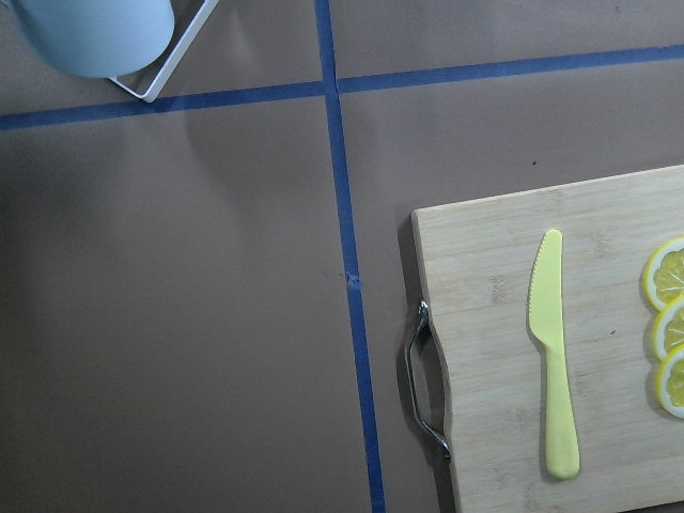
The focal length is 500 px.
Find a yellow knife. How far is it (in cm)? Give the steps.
Pixel: (545, 309)
Endpoints: (541, 239), (560, 478)
Span in the image = √((560 - 541)² + (478 - 239)²) = 240 px
Actual span ≈ 16.9 cm
Depth = focal length × actual span / span in the image = 500 × 16.9 / 240 = 35.2 cm
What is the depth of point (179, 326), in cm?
34.7
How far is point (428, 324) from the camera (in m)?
0.352
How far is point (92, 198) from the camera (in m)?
0.338
